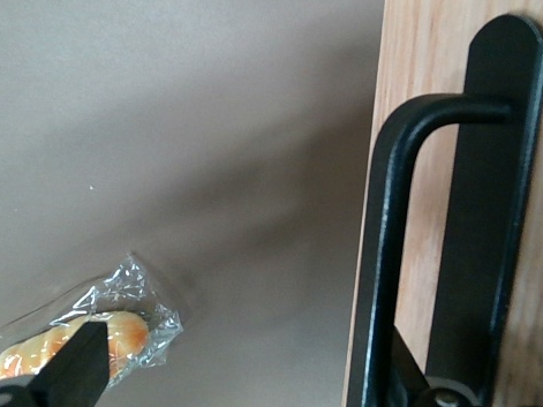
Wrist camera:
In the left-right direction, how far is the handle bar at (386, 228) from the fingers (millimetres)? No need to be exact. Answer in JSON. Use signs: + is left.
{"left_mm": -40}
